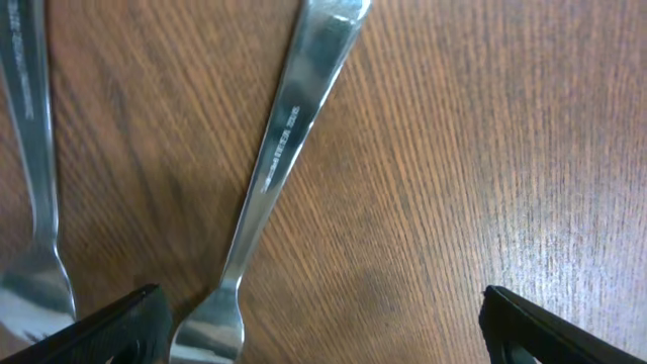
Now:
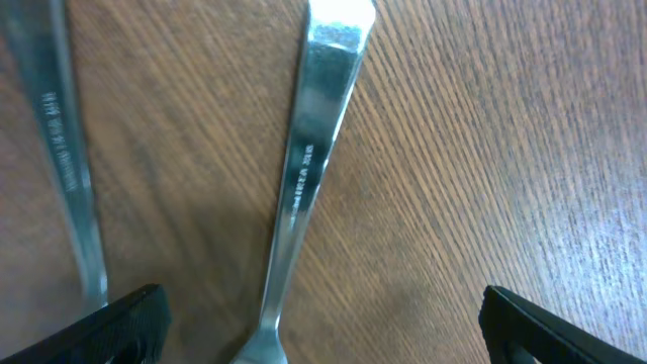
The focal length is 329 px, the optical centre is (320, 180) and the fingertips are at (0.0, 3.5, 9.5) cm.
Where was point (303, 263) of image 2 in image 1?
[271, 228]
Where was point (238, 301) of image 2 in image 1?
[200, 259]
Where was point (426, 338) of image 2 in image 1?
[380, 314]
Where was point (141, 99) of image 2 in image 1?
[120, 30]
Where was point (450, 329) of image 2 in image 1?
[403, 307]
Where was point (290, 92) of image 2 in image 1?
[283, 50]
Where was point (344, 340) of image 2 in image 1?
[301, 308]
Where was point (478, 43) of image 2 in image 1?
[475, 32]
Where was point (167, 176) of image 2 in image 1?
[140, 118]
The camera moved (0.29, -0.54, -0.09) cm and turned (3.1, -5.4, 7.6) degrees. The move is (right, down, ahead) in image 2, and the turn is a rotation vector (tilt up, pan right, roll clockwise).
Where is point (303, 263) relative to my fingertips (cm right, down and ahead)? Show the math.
In image 1: (271, 228)
Lens distortion: small
Without the rotation = (271, 228) rotated by (-3.1, 5.4, -7.6) degrees = (310, 250)
Disparity in y = 250 − 263 = -13 px
Pixels from centre = 250 − 180 = 70 px
Depth = (focal length × move down − pixels from centre × move ahead) / disparity = (329 × (-0.54) − 70 × (-0.09)) / (-13) = (-177.66 − (-6.3)) / (-13) = -171.36 / (-13) = 13.2 cm
Right of the camera = (x − centre x) × depth / focal length = (303 − 320) × 13.2 / 329 = -0.7 cm
Down from the camera = (y − centre y) × depth / focal length = (263 − 180) × 13.2 / 329 = 3.3 cm
From the fingertips = (right, down, depth) − fingertips = (-0.7, 3.3, 13.2) − (0.0, 3.5, 9.5) = (-0.7, -0.2, 3.7) cm
Would closing now pinch that exact spot? no
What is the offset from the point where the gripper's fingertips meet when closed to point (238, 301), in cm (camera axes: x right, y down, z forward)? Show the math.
In image 1: (200, 259)
Lens distortion: small
Without the rotation = (200, 259) rotated by (-3.1, 5.4, -7.6) degrees = (245, 289)
Disparity in y = 289 − 301 = -12 px
Pixels from centre = 289 − 180 = 109 px
Depth = (focal length × move down − pixels from centre × move ahead) / disparity = (329 × (-0.54) − 109 × (-0.09)) / (-12) = (-177.66 − (-9.81)) / (-12) = -167.85 / (-12) = 14.0 cm
Right of the camera = (x − centre x) × depth / focal length = (238 − 320) × 14.0 / 329 = -3.5 cm
Down from the camera = (y − centre y) × depth / focal length = (301 − 180) × 14.0 / 329 = 5.1 cm
From the fingertips = (right, down, depth) − fingertips = (-3.5, 5.1, 14.0) − (0.0, 3.5, 9.5) = (-3.5, 1.6, 4.5) cm
Would closing now pinch that exact spot? no
